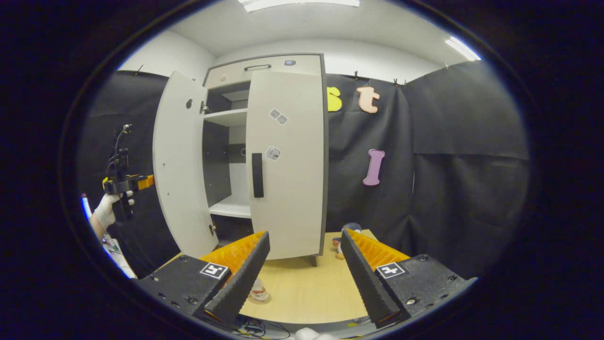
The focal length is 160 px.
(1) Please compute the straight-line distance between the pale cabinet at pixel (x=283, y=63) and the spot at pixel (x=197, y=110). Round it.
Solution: About 39 centimeters
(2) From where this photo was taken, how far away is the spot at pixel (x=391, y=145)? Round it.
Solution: About 99 centimeters
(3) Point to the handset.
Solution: Handset not found
